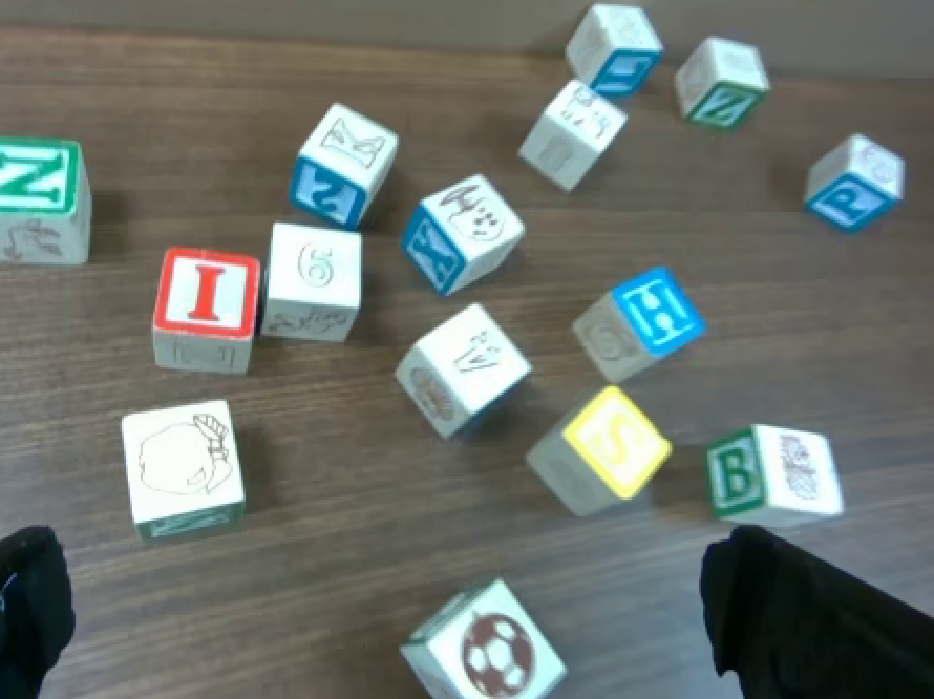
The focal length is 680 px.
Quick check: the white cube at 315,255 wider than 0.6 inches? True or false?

true

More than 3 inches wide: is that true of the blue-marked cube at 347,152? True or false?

false

